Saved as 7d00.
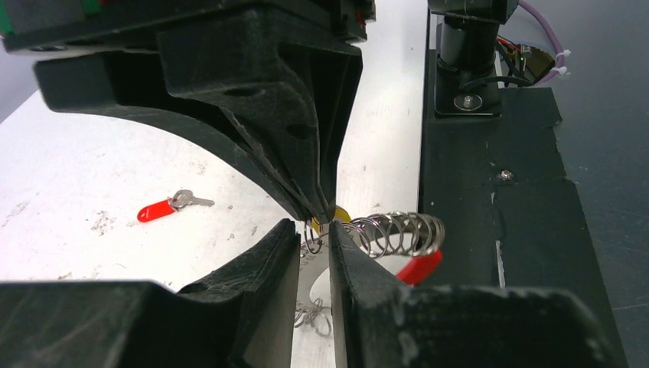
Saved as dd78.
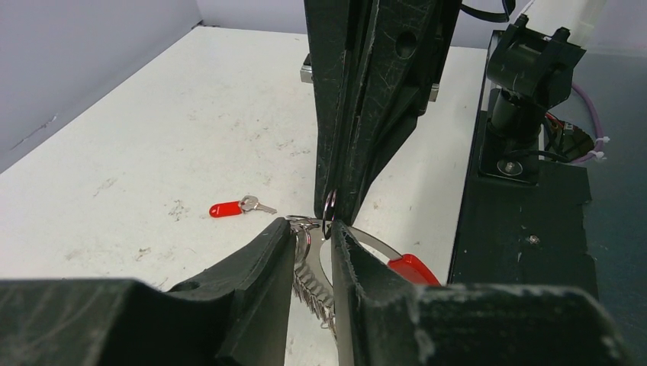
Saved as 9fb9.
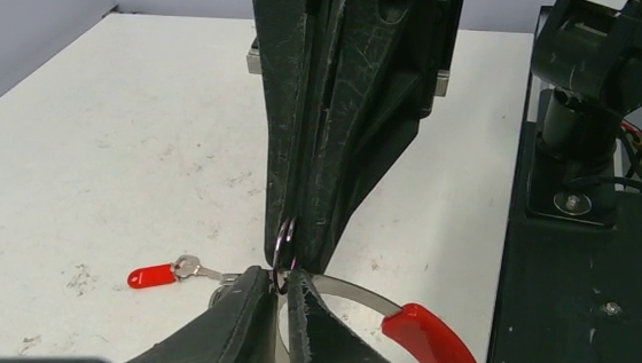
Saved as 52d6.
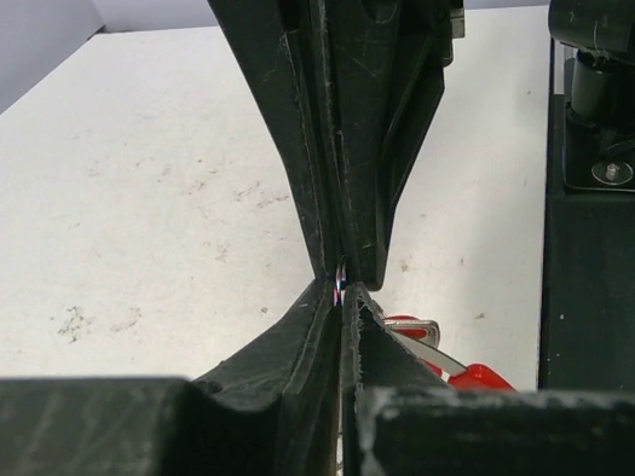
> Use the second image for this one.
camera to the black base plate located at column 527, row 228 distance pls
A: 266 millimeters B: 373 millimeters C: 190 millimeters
B
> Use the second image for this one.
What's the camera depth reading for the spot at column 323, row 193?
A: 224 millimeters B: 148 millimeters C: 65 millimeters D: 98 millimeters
B
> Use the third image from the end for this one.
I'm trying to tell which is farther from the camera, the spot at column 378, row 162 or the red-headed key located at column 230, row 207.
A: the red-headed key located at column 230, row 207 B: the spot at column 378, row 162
A
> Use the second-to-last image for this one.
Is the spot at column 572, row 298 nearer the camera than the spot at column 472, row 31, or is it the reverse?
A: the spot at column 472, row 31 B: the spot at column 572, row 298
B
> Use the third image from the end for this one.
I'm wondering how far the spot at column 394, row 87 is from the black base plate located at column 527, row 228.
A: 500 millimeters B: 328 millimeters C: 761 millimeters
B
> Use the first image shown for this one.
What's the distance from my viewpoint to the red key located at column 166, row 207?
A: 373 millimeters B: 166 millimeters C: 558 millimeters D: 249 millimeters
A
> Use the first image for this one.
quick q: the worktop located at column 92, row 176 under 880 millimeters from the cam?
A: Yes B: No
A
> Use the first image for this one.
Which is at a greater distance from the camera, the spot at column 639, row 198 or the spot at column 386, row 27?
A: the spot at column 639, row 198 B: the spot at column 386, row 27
B
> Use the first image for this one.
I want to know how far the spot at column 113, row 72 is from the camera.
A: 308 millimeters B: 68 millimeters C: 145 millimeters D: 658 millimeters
B
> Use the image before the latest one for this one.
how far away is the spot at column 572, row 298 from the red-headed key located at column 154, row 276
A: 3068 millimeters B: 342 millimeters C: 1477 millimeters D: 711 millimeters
B
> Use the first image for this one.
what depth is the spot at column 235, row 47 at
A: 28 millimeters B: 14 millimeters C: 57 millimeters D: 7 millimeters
C
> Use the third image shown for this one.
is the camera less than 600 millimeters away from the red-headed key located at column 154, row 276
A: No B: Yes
B
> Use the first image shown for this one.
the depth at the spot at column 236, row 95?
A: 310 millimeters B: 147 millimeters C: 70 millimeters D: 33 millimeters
C
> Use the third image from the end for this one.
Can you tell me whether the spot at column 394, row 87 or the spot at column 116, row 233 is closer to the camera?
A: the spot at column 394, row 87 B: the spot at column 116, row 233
A
